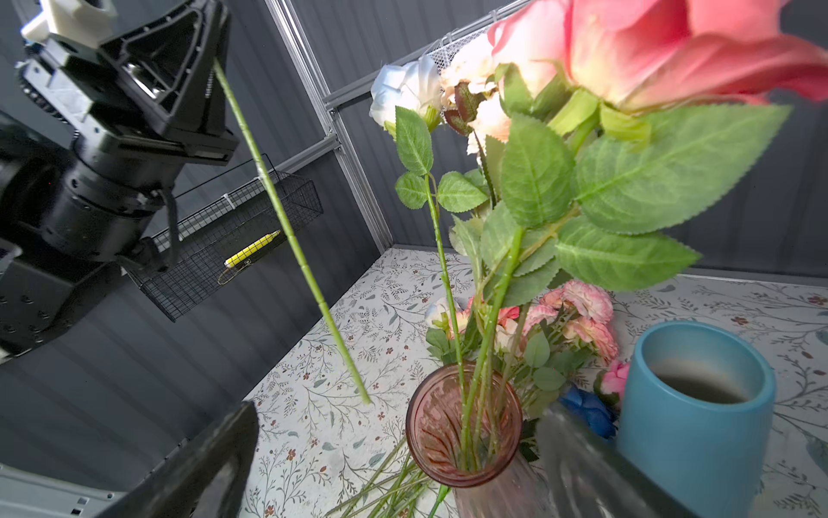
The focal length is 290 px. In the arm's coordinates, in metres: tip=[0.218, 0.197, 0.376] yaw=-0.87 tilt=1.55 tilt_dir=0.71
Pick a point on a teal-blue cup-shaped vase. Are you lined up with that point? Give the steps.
Teal-blue cup-shaped vase: at (682, 416)
Spot straight below the gripper: below the picture
Gap right in the picture ≈ 0.147 m
Gap up in the picture ≈ 0.071 m
Picture right, in the arm's axes = (cos(yaw), sin(yaw)) = (cos(-0.87), sin(-0.87)) = (0.645, -0.764)
Picture up, in the arm's axes = (-sin(yaw), cos(yaw)) = (0.764, 0.645)
Move = gap right × picture right + gap up × picture up = 0.147 × (0.645, -0.764) + 0.071 × (0.764, 0.645) = (0.149, -0.067) m
New position = tip + move = (0.218, 0.197) + (0.149, -0.067) = (0.367, 0.130) m
Length of the move = √(0.149² + (-0.067)²) = 0.163 m
Lined up (within 0.02 m)? 0.163 ≥ 0.02, so no
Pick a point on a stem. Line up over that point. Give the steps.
Stem: at (217, 65)
Spot straight below the gripper: below the picture
Gap right in the picture ≈ -0.078 m
Gap up in the picture ≈ 0.161 m
Picture right, in the arm's axes = (cos(yaw), sin(yaw)) = (cos(-0.87), sin(-0.87)) = (0.645, -0.764)
Picture up, in the arm's axes = (-sin(yaw), cos(yaw)) = (0.764, 0.645)
Move = gap right × picture right + gap up × picture up = -0.078 × (0.645, -0.764) + 0.161 × (0.764, 0.645) = (0.073, 0.163) m
New position = tip + move = (0.218, 0.197) + (0.073, 0.163) = (0.291, 0.360) m
Length of the move = √(0.073² + 0.163²) = 0.179 m
Lined up before the move (within 0.02 m)? 0.179 ≥ 0.02, so no
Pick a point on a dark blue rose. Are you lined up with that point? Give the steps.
Dark blue rose: at (582, 402)
Spot straight below the gripper: below the picture
Gap right in the picture ≈ 0.124 m
Gap up in the picture ≈ 0.177 m
Picture right, in the arm's axes = (cos(yaw), sin(yaw)) = (cos(-0.87), sin(-0.87)) = (0.645, -0.764)
Picture up, in the arm's axes = (-sin(yaw), cos(yaw)) = (0.764, 0.645)
Move = gap right × picture right + gap up × picture up = 0.124 × (0.645, -0.764) + 0.177 × (0.764, 0.645) = (0.215, 0.019) m
New position = tip + move = (0.218, 0.197) + (0.215, 0.019) = (0.433, 0.216) m
Length of the move = √(0.215² + 0.019²) = 0.216 m
Lined up (within 0.02 m)? 0.216 ≥ 0.02, so no
